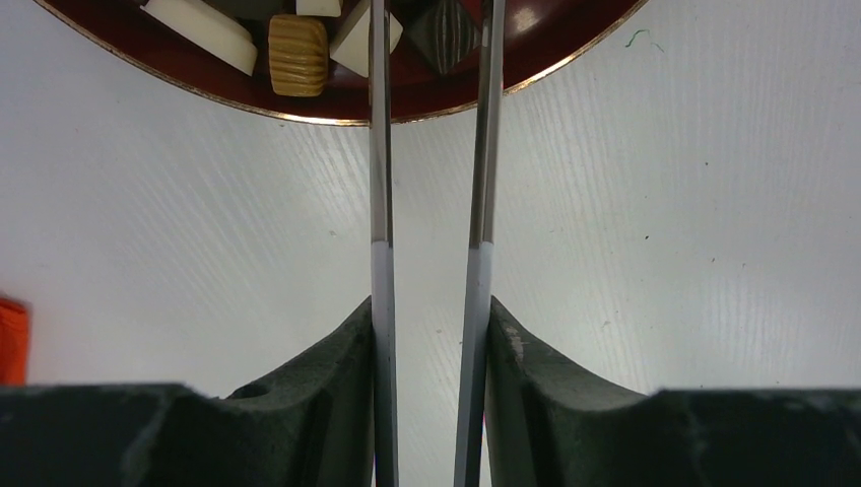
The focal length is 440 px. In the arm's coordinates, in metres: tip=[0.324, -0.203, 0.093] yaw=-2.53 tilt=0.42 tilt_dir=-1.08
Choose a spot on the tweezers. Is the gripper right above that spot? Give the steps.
Tweezers: at (479, 261)
Going straight down, the gripper lands at: (424, 209)
Error right in the picture ≈ 0.011 m
Error up in the picture ≈ 0.029 m (measured parallel to the ground, though from here the point appears below the landing spot)
Picture right, in the arm's axes = (cos(yaw), sin(yaw)) = (cos(-2.53), sin(-2.53)) = (-0.819, -0.574)
Picture up, in the arm's axes = (-sin(yaw), cos(yaw)) = (0.574, -0.819)
Move = error right * picture right + error up * picture up = 0.011 * (-0.819, -0.574) + 0.029 * (0.574, -0.819) = (0.008, -0.030) m
Goal = tip + move = (0.324, -0.203) + (0.008, -0.030) = (0.332, -0.233) m
Distance to move = sqrt(0.008^2 + (-0.030)^2) = 0.031 m
Lined up (within 0.02 m)? 0.031 >= 0.02, so no
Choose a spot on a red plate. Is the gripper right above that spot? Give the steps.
Red plate: at (554, 27)
Going straight down, the gripper lands at: (424, 209)
Error right in the picture ≈ 0.054 m
Error up in the picture ≈ 0.082 m
Picture right, in the arm's axes = (cos(yaw), sin(yaw)) = (cos(-2.53), sin(-2.53)) = (-0.819, -0.574)
Picture up, in the arm's axes = (-sin(yaw), cos(yaw)) = (0.574, -0.819)
Move = error right * picture right + error up * picture up = 0.054 * (-0.819, -0.574) + 0.082 * (0.574, -0.819) = (0.003, -0.098) m
Goal = tip + move = (0.324, -0.203) + (0.003, -0.098) = (0.327, -0.301) m
Distance to move = sqrt(0.003^2 + (-0.098)^2) = 0.098 m
Lined up (within 0.02 m)? 0.098 >= 0.02, so no
